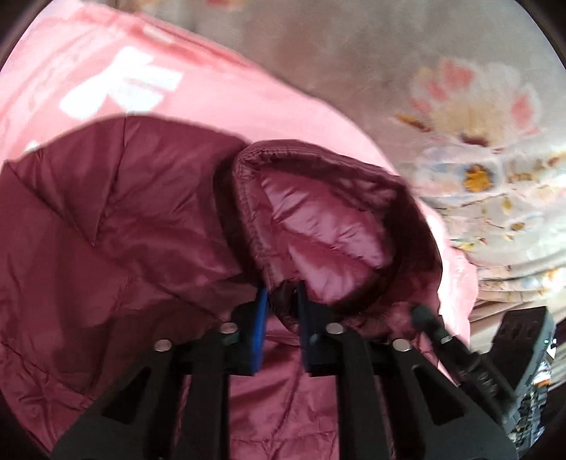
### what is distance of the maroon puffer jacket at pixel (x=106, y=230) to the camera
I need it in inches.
The maroon puffer jacket at pixel (x=106, y=230) sits about 3.5 in away.

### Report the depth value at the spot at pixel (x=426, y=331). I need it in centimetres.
Its depth is about 13.6 cm.

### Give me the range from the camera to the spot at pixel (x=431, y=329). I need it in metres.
Around 0.134 m.

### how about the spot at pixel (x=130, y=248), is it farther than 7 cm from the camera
yes

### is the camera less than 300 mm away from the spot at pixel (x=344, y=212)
yes

